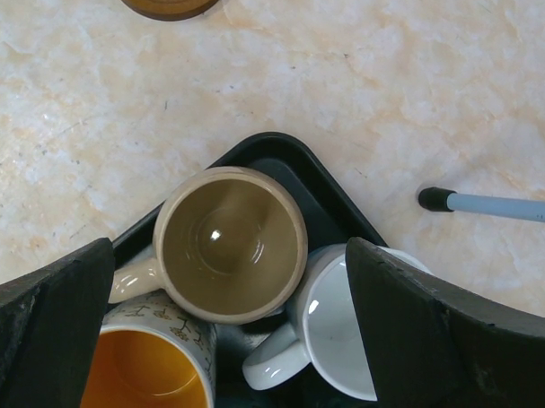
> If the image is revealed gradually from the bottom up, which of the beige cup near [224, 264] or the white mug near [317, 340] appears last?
the beige cup
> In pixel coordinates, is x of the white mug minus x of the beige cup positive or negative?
positive
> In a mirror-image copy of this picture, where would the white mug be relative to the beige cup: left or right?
left
